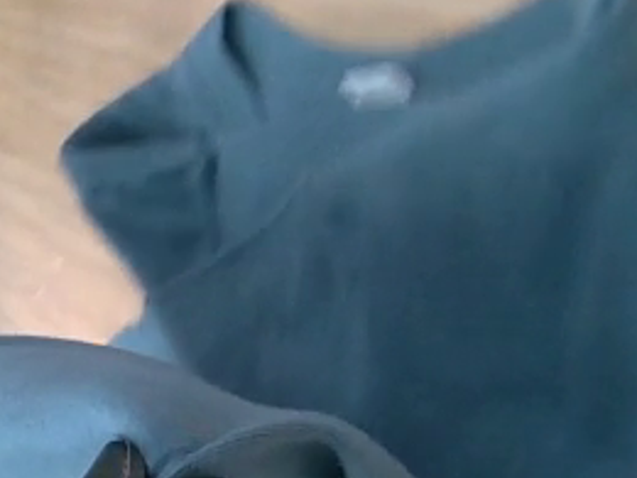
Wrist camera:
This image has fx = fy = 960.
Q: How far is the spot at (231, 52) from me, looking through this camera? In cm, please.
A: 34.0
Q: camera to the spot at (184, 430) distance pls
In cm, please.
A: 13.7
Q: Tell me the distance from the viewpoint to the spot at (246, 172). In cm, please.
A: 34.1
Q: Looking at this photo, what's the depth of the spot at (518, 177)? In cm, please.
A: 25.0
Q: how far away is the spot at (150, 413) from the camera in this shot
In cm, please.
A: 14.2
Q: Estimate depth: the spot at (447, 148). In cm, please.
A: 26.5
